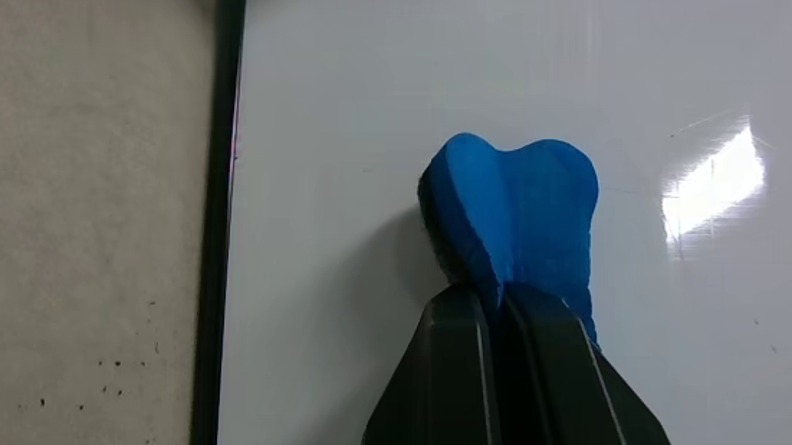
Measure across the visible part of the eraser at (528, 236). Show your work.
Real size ≈ 3.0 cm
Opposite edges: (430, 235), (590, 238)
Size in the image = √((590 - 430)² + (238 - 235)²) = 160 px
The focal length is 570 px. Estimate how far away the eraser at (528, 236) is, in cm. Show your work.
Depth = focal length × real size / size in the image = 570 × 3.0 / 160 = 10.7 cm
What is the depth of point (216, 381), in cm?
11.0
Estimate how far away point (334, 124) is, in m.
0.13
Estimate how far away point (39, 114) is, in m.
0.10
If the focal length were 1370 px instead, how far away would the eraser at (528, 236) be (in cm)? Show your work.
Depth = focal length × real size / size in the image = 1370 × 3.0 / 160 = 25.7 cm
